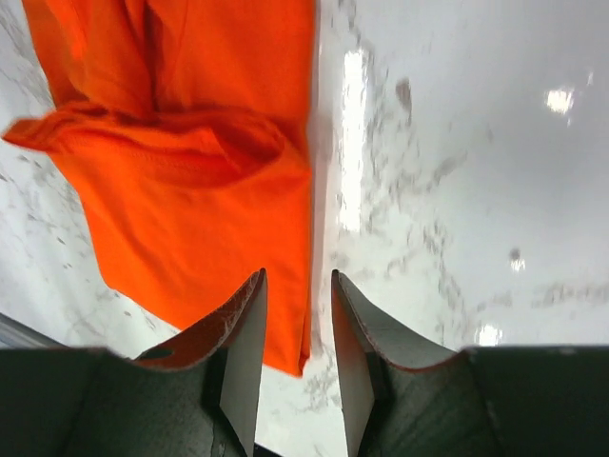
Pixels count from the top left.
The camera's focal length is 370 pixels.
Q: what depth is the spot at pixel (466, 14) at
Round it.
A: ~15 centimeters
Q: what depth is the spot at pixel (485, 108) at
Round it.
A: ~16 centimeters
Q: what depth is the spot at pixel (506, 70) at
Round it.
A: ~15 centimeters
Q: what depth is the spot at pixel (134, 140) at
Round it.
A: ~23 centimeters
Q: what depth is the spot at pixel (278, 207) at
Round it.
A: ~22 centimeters
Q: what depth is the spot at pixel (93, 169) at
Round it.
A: ~27 centimeters
